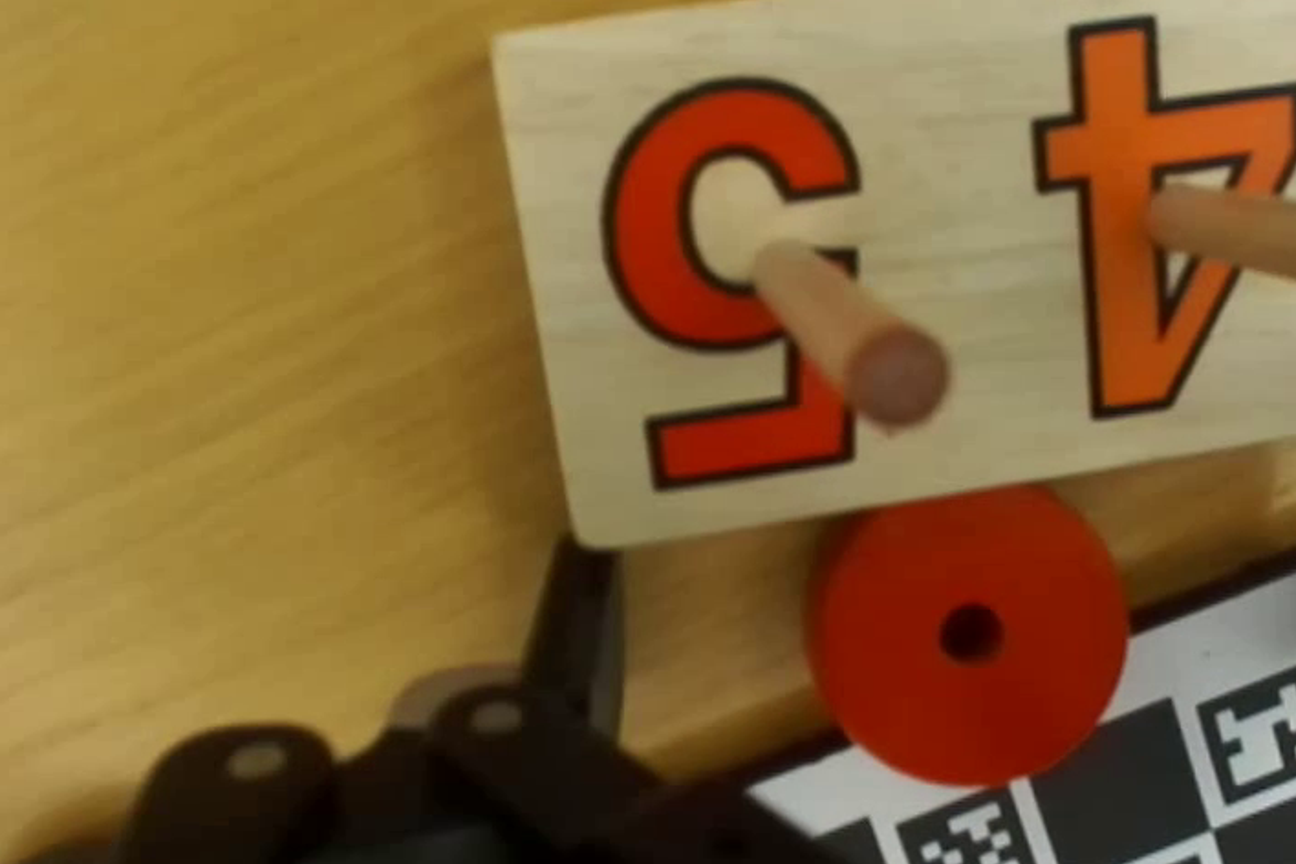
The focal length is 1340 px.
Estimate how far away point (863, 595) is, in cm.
14.9
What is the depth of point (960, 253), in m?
0.137
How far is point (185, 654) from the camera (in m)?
0.153
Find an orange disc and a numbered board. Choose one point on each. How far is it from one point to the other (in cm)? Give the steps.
Orange disc: pixel (967, 597), depth ≈ 15.0 cm
Numbered board: pixel (941, 121), depth ≈ 13.4 cm
Gap in the image plane ≈ 5.0 cm
Depth gap = 15.0 - 13.4 = 1.6 cm
Straight-line distance = √(gap in the image plane² + depth gap²) = √(5.0² + 1.6²) = 5.2 cm
